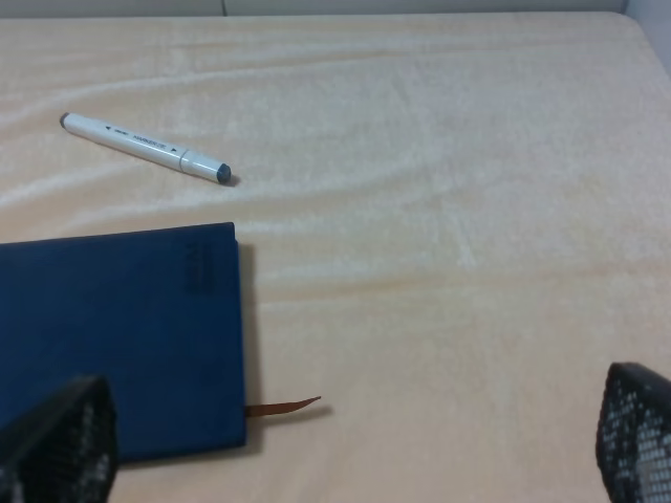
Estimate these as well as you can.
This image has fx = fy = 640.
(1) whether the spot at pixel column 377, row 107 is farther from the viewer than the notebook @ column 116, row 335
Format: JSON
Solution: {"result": true}
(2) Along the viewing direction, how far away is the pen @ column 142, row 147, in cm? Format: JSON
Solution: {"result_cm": 49.9}
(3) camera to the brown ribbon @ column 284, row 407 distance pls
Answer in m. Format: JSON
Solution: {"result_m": 0.370}
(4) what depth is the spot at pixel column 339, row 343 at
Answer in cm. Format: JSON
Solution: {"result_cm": 40.5}
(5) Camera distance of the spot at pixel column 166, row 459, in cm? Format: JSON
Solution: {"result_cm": 35.7}
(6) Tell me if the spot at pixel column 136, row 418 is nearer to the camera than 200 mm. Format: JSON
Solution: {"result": false}
